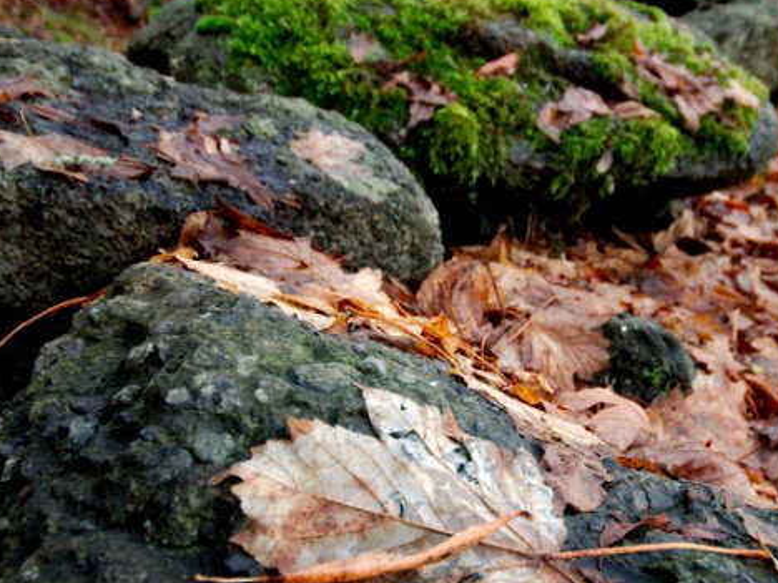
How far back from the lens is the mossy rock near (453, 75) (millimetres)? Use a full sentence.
Measured from the camera, the mossy rock near (453, 75) is 949 millimeters away.
